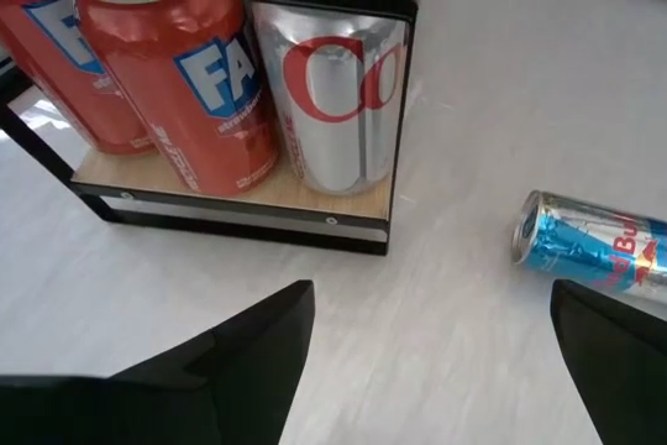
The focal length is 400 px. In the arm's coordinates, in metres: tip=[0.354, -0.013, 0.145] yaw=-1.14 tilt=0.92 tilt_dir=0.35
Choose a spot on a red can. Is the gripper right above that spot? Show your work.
Red can: at (171, 45)
Where the gripper would land: (387, 394)
Error right in the picture ≈ -0.094 m
Error up in the picture ≈ 0.096 m
Picture right, in the arm's axes = (cos(yaw), sin(yaw)) = (cos(-1.14), sin(-1.14)) = (0.418, -0.909)
Picture up, in the arm's axes = (-sin(yaw), cos(yaw)) = (0.909, 0.418)
Move = error right · picture right + error up · picture up = -0.094 · (0.418, -0.909) + 0.096 · (0.909, 0.418) = (0.048, 0.126) m
New position = tip + move = (0.354, -0.013) + (0.048, 0.126) = (0.402, 0.113) m
Length of the move = √(0.048² + 0.126²) = 0.135 m
Lined up (within 0.02 m)? 0.135 ≥ 0.02, so no
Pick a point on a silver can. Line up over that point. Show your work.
Silver can: at (332, 51)
Where the gripper would land: (387, 394)
Error right in the picture ≈ -0.033 m
Error up in the picture ≈ 0.098 m
Picture right, in the arm's axes = (cos(yaw), sin(yaw)) = (cos(-1.14), sin(-1.14)) = (0.418, -0.909)
Picture up, in the arm's axes = (-sin(yaw), cos(yaw)) = (0.909, 0.418)
Move = error right · picture right + error up · picture up = -0.033 · (0.418, -0.909) + 0.098 · (0.909, 0.418) = (0.075, 0.071) m
New position = tip + move = (0.354, -0.013) + (0.075, 0.071) = (0.429, 0.058) m
Length of the move = √(0.075² + 0.071²) = 0.103 m
Lined up before the move (within 0.02 m)? 0.103 ≥ 0.02, so no
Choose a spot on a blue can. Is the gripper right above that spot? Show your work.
Blue can: at (637, 255)
Where the gripper would land: (387, 394)
Error right in the picture ≈ 0.147 m
Error up in the picture ≈ 0.070 m
Picture right, in the arm's axes = (cos(yaw), sin(yaw)) = (cos(-1.14), sin(-1.14)) = (0.418, -0.909)
Picture up, in the arm's axes = (-sin(yaw), cos(yaw)) = (0.909, 0.418)
Move = error right · picture right + error up · picture up = 0.147 · (0.418, -0.909) + 0.070 · (0.909, 0.418) = (0.125, -0.104) m
New position = tip + move = (0.354, -0.013) + (0.125, -0.104) = (0.479, -0.117) m
Length of the move = √(0.125² + (-0.104)²) = 0.163 m
Lined up (within 0.02 m)? 0.163 ≥ 0.02, so no
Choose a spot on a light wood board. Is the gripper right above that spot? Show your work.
Light wood board: at (143, 172)
Where the gripper would land: (387, 394)
Error right in the picture ≈ -0.155 m
Error up in the picture ≈ 0.118 m
Picture right, in the arm's axes = (cos(yaw), sin(yaw)) = (cos(-1.14), sin(-1.14)) = (0.418, -0.909)
Picture up, in the arm's axes = (-sin(yaw), cos(yaw)) = (0.909, 0.418)
Move = error right · picture right + error up · picture up = -0.155 · (0.418, -0.909) + 0.118 · (0.909, 0.418) = (0.042, 0.190) m
New position = tip + move = (0.354, -0.013) + (0.042, 0.190) = (0.396, 0.177) m
Length of the move = √(0.042² + 0.190²) = 0.195 m
Lined up (within 0.02 m)? 0.195 ≥ 0.02, so no
